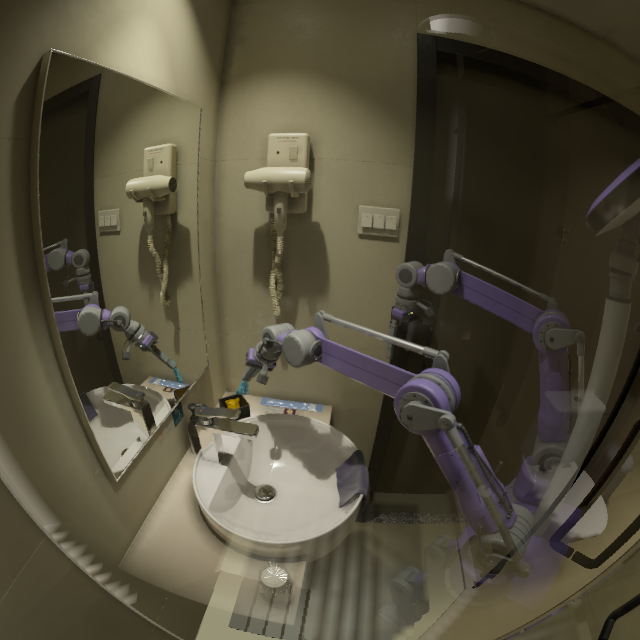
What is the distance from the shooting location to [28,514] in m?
0.269

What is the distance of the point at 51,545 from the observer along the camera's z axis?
29.5 centimetres

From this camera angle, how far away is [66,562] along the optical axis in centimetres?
31.5

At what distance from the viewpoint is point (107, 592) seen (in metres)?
0.393

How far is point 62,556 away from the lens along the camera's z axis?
311 mm
